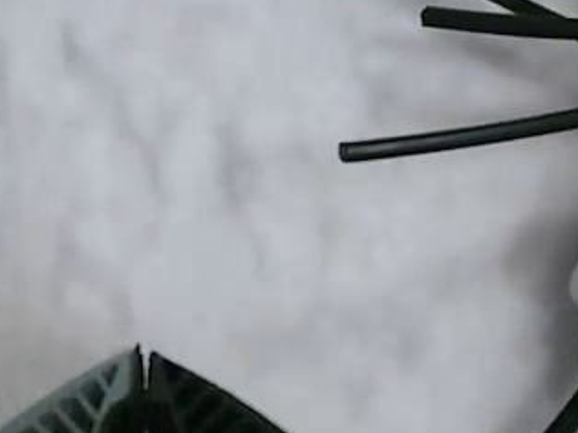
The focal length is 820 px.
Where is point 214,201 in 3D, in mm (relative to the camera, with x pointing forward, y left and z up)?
(179, 16, 3)

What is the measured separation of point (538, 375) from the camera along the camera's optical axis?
157mm

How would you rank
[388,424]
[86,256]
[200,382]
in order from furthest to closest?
[86,256] → [388,424] → [200,382]

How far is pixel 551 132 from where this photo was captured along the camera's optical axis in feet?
0.531

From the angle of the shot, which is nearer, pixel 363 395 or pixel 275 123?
pixel 363 395

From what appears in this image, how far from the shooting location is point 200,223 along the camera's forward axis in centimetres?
17.8

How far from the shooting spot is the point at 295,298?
0.554ft

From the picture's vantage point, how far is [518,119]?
16.3cm

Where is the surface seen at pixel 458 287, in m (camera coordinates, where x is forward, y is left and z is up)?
(0.164, -0.032, -0.014)

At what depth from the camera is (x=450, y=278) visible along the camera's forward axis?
6.50 inches

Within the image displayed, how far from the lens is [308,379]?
0.164 meters

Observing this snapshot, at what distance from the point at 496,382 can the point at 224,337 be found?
0.053 metres

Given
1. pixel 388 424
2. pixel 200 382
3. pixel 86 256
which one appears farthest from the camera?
pixel 86 256

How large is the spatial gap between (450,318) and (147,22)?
0.098 m

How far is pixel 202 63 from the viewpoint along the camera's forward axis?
0.189 metres

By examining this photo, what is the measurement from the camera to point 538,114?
172mm

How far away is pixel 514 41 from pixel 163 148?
77 millimetres

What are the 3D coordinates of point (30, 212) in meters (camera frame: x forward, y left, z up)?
(0.186, 0.060, 0.001)

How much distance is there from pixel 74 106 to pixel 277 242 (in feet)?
0.200

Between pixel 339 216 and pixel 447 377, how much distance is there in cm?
3.8

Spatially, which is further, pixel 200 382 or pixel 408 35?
pixel 408 35

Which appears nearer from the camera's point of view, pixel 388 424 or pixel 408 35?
pixel 388 424
